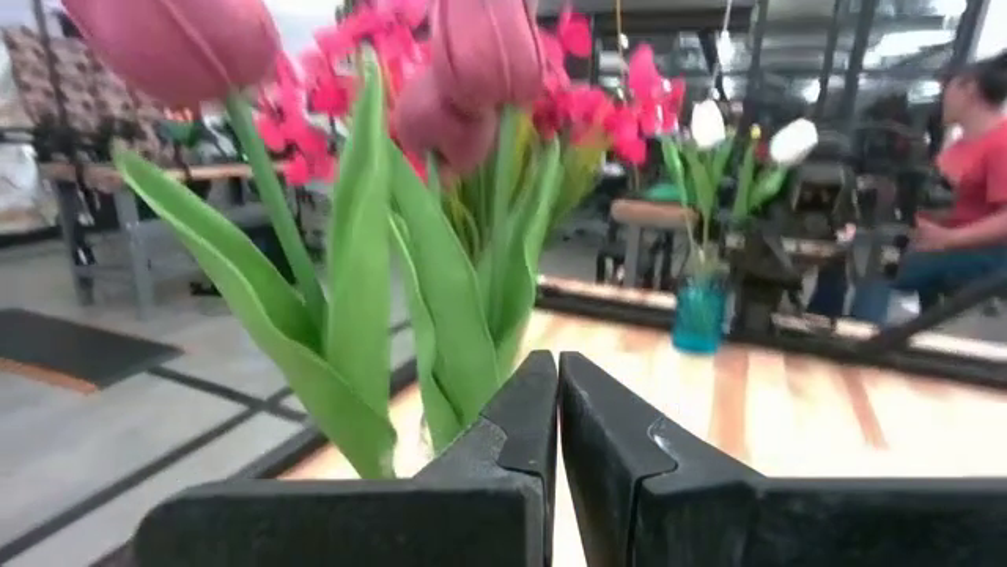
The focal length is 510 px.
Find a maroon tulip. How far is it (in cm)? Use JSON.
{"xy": [488, 55], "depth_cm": 14.5}
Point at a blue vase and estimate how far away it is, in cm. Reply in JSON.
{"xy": [697, 329], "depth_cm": 70.3}
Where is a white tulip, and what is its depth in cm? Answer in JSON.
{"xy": [795, 140], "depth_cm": 57.4}
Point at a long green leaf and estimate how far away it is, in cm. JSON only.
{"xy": [323, 386], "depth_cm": 14.3}
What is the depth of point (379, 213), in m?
0.133
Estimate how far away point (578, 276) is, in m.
3.965
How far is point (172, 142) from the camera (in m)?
3.195
